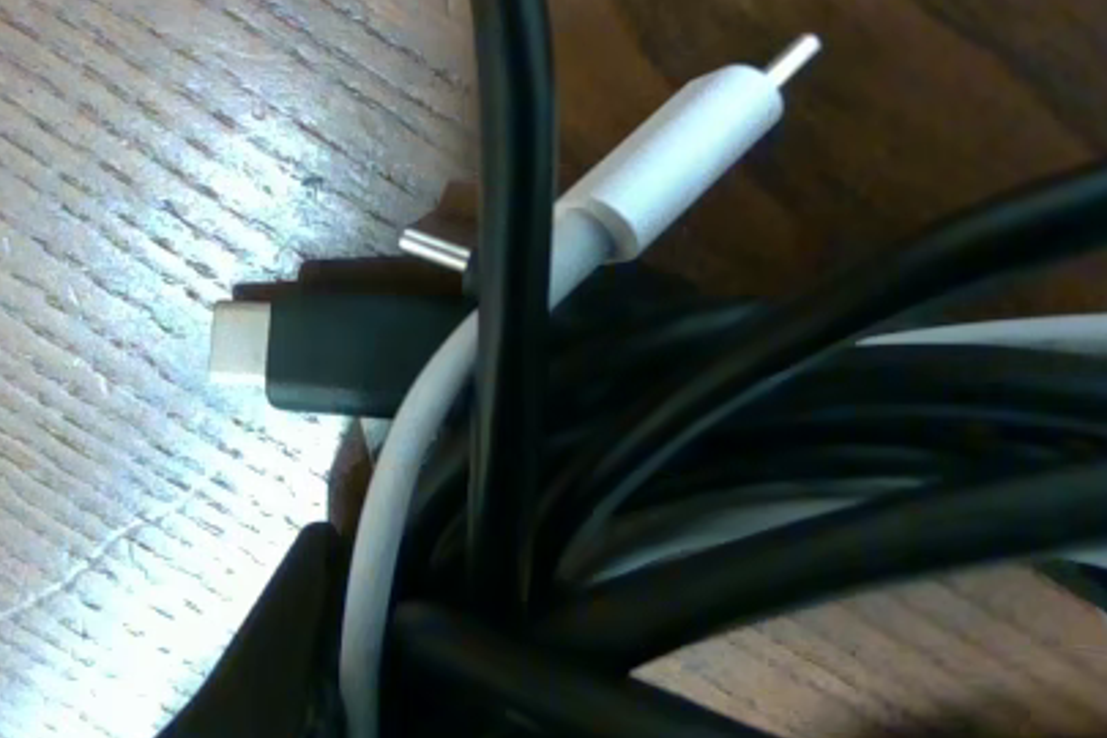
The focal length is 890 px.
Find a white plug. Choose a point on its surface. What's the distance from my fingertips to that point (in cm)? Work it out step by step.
Where the fingertips would meet: pixel (416, 578), depth: about 9.5 cm
White plug: pixel (640, 189), depth: about 7.1 cm
Forward = object depth - fingertip depth = 7.1 - 9.5 = -2.4 cm
Right of the fingertips: about 1.8 cm
Down from the fingertips: about -4.0 cm
Straight-line distance = sqrt(forward^2 + right^2 + down^2) = sqrt((-2.4)^2 + 1.8^2 + (-4.0)^2) = 5.0 cm
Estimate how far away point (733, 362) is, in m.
0.073
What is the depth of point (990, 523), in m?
0.061
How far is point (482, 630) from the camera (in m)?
0.068
